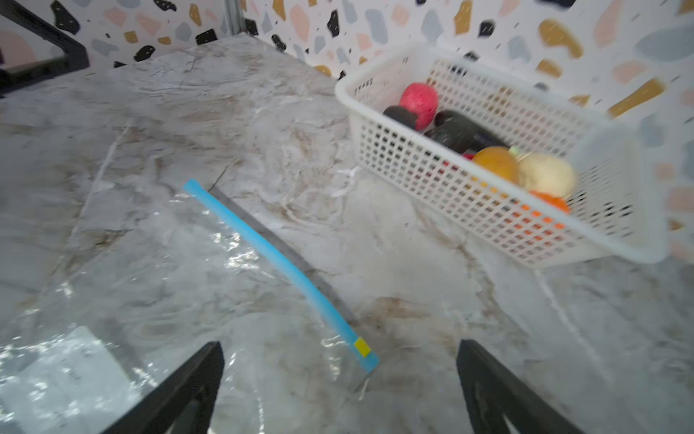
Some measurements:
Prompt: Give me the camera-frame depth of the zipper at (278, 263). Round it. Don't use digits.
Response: twenty-five centimetres

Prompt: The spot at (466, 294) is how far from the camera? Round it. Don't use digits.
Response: twenty-seven centimetres

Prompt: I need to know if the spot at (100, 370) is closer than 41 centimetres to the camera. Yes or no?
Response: yes

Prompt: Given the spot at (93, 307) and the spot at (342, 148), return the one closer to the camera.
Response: the spot at (93, 307)

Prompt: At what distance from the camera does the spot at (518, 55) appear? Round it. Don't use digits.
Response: thirty-seven centimetres

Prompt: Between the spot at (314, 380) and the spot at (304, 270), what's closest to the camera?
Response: the spot at (314, 380)

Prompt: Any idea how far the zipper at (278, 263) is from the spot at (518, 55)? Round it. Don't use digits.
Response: forty-four centimetres

